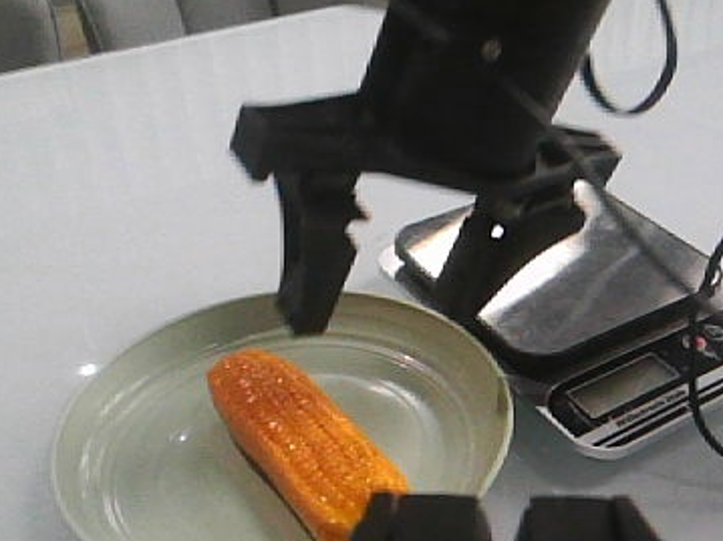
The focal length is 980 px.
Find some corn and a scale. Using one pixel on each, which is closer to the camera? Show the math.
Corn: at (323, 463), depth ~ 39.0 cm
Scale: at (587, 328), depth ~ 47.3 cm
Comparison: 39.0 < 47.3
Closer: corn
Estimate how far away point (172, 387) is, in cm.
47.3
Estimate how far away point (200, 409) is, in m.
0.466
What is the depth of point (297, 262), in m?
0.380
